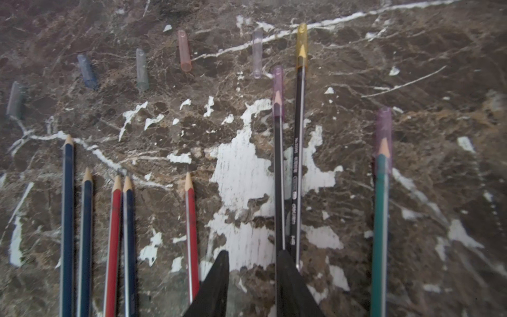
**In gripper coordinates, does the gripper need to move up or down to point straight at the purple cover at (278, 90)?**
Shift up.

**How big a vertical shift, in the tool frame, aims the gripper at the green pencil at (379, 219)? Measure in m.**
Moving 0.006 metres up aligns it.

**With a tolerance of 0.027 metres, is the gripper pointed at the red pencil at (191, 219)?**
no

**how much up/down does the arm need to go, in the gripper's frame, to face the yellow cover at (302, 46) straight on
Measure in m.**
A correction of 0.101 metres up.

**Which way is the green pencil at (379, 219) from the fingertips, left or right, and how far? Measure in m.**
Estimate: 0.080 metres to the right.

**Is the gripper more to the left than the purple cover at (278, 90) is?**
yes

